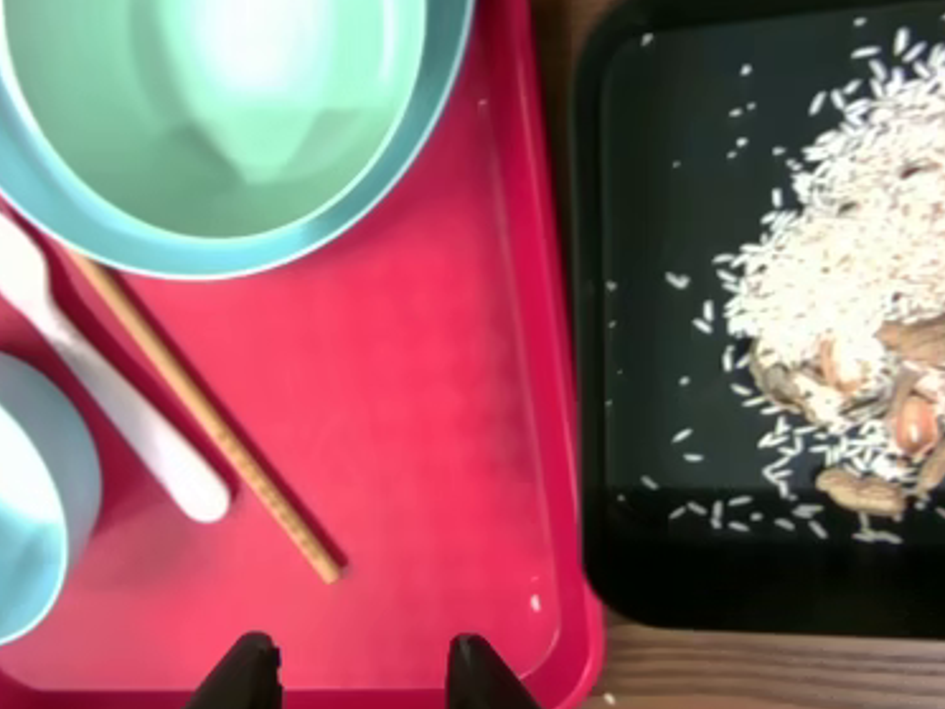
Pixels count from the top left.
Q: tcp to the red tray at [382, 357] along the approach axis, how far
A: 19.3 centimetres
Q: Which way is the red tray from the fingertips, left or right, and how far?
A: 0.6 centimetres right
